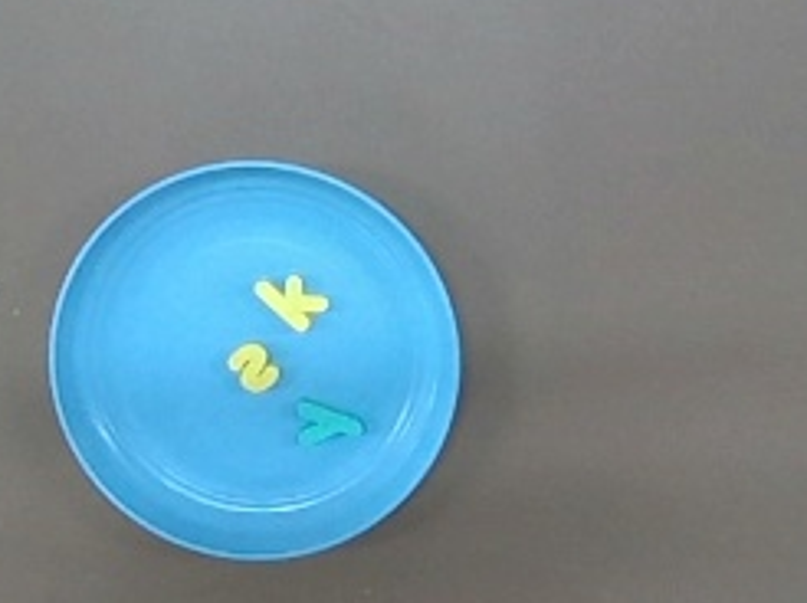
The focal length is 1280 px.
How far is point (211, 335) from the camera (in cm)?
63.0
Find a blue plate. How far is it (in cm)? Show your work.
Position in the image: (257, 326)
Edge pixels: (50, 360), (457, 360)
Size in the image = 457 - 50 = 407 px
Real size ~ 19.7 cm
Depth = focal length * real size / size in the image = 1280 * 19.7 / 407 = 62.0 cm
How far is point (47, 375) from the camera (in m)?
0.641
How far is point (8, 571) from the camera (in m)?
0.657
